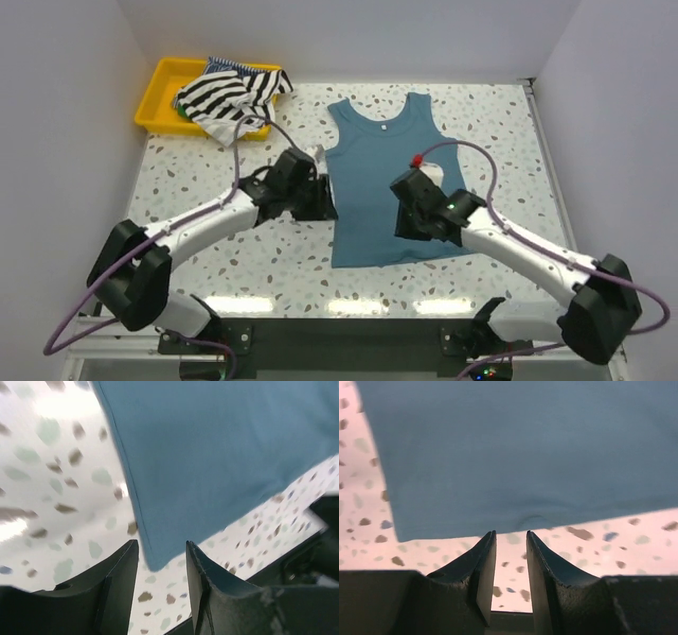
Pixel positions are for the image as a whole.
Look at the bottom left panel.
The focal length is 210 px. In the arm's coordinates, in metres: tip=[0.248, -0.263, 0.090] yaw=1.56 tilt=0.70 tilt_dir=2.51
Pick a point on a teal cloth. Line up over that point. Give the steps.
Teal cloth: pixel (223, 460)
Going straight down, the gripper lands at: (129, 512)
Offset right in the picture ≈ 0.120 m
Offset up in the picture ≈ 0.052 m
Picture right, in the arm's axes = (cos(yaw), sin(yaw)) = (cos(1.56), sin(1.56)) = (0.011, 1.000)
Picture up, in the arm's axes = (-sin(yaw), cos(yaw)) = (-1.000, 0.011)
Move = offset right × picture right + offset up × picture up = 0.120 × (0.011, 1.000) + 0.052 × (-1.000, 0.011) = (-0.051, 0.121) m
Goal = tip + move = (0.248, -0.263) + (-0.051, 0.121) = (0.197, -0.142) m
Length of the move = √((-0.051)² + 0.121²) = 0.131 m
Lined up already (within 0.02 m)? 0.131 ≥ 0.02, so no
